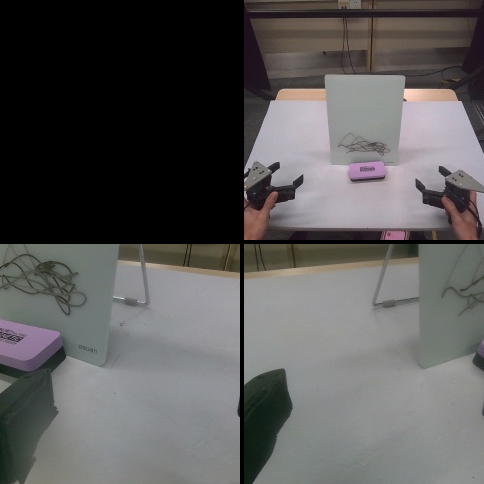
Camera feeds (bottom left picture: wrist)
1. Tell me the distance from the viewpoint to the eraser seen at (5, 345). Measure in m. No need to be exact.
About 0.20 m.
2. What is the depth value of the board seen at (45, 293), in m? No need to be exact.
About 0.22 m.
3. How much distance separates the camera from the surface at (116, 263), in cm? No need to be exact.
About 18 cm.
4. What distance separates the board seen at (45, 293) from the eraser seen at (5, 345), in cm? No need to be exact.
About 7 cm.
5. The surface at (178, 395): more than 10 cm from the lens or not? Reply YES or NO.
YES.
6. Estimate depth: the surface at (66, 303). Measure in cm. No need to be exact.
About 21 cm.
